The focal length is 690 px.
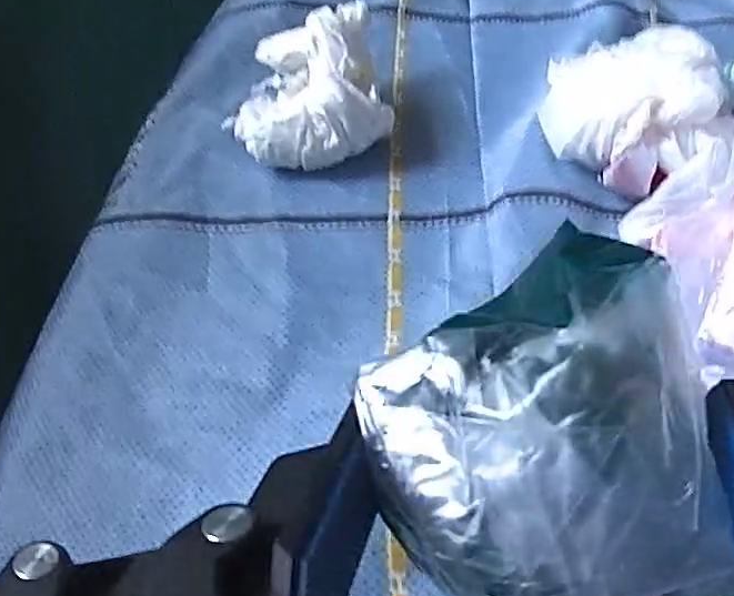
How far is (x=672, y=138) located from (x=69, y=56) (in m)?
0.719

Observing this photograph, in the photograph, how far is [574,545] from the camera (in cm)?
9.3

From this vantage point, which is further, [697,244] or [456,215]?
[456,215]

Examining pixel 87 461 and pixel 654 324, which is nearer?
pixel 654 324

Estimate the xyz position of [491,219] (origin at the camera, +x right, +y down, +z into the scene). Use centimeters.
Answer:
(4.8, -3.1, 26.0)

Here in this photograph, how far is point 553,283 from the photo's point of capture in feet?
0.350

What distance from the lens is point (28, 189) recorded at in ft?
2.222

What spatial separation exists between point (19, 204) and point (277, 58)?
509mm

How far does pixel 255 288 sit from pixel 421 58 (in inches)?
6.70

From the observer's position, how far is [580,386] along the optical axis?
0.095 metres

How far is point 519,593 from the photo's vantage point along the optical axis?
0.316ft

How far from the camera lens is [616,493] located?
0.092 meters

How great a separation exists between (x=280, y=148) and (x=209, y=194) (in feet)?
0.122

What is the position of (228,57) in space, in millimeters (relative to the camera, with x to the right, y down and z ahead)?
(-80, -126, 349)

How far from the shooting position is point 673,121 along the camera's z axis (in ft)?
0.752

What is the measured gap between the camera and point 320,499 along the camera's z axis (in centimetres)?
9.0

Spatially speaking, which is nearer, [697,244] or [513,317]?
[513,317]

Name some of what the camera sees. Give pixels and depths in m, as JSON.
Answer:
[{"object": "crumpled silver-green wrapper", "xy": [542, 455], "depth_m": 0.094}]
